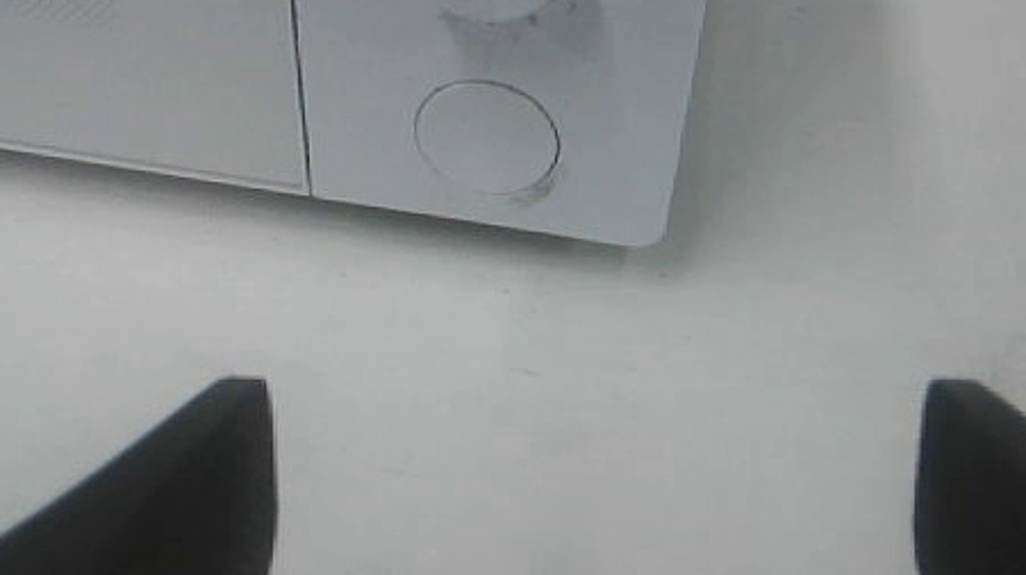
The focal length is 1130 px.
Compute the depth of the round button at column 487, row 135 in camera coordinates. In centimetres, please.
27.5 centimetres.
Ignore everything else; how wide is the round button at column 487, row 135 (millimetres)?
35 millimetres.
